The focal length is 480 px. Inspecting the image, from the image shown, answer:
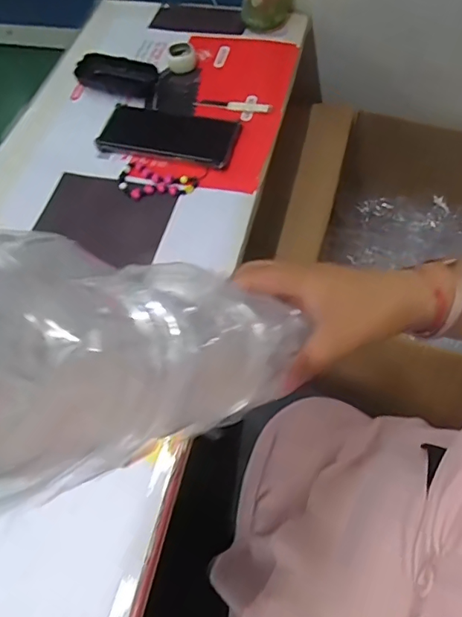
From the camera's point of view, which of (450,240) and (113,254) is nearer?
(113,254)

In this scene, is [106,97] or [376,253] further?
[376,253]

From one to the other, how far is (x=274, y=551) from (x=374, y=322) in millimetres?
229

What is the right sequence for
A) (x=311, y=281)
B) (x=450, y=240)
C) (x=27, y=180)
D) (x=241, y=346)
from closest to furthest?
(x=241, y=346)
(x=311, y=281)
(x=27, y=180)
(x=450, y=240)

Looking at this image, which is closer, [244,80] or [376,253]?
[244,80]

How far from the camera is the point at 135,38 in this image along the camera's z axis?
0.670 m

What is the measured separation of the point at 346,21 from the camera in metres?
0.647

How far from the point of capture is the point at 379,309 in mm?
328

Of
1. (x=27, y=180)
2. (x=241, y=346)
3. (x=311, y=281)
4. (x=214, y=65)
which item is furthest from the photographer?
(x=214, y=65)

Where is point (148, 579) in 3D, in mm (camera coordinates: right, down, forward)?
(-61, 198, 370)

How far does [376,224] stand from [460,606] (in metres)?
0.717

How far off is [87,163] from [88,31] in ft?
0.866

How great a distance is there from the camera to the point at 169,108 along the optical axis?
59.1cm

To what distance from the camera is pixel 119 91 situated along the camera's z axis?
0.610m

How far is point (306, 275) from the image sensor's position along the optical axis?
337 millimetres

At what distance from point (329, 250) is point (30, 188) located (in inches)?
18.71

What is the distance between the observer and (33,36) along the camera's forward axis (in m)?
0.807

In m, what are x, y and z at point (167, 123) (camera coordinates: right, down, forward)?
(-0.081, -0.236, 0.591)

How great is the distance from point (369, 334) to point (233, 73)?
471 millimetres

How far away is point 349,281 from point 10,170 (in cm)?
45.5

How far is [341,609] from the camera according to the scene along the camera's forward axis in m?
0.337

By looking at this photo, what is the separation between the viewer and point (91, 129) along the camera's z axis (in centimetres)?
57.8

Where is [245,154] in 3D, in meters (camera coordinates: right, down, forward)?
(0.017, -0.183, 0.554)
